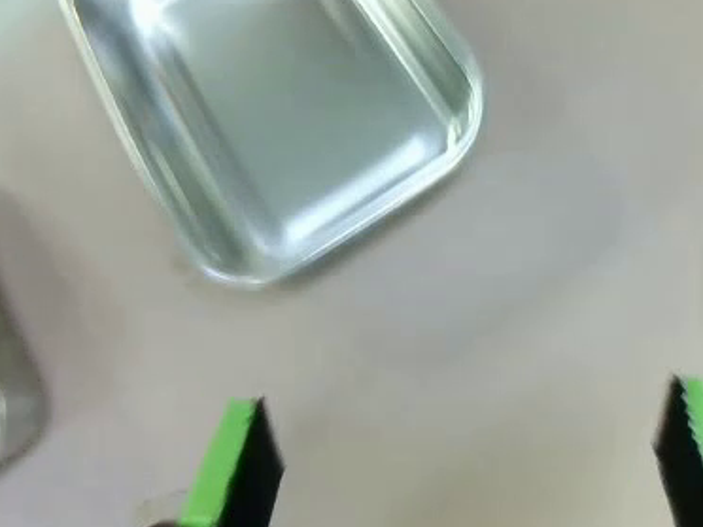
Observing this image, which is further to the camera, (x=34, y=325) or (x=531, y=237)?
(x=34, y=325)

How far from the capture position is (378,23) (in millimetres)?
306

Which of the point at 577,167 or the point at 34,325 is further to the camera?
the point at 34,325

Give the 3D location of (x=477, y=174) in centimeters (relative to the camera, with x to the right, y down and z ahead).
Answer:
(5.5, -3.9, 29.7)

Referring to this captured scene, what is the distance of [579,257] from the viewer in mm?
287

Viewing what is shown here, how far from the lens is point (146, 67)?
30.4 cm

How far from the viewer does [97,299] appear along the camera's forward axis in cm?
31.8

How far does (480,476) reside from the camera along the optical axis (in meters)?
0.285

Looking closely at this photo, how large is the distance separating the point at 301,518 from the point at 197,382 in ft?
0.253

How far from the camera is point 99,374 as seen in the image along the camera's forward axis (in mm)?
315

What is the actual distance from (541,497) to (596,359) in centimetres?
6.5

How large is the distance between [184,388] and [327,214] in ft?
0.341

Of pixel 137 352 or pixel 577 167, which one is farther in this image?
pixel 137 352

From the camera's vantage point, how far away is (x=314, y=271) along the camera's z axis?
0.304 m

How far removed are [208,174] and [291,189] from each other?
0.039m

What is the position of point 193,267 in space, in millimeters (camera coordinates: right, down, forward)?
(-73, 2, 312)

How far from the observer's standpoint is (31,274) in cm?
32.4

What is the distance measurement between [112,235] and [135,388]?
7.4cm

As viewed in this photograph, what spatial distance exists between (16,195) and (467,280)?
23.3 cm

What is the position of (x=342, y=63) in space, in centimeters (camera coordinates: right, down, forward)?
(-0.5, -9.0, 29.9)

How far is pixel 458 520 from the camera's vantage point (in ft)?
0.934
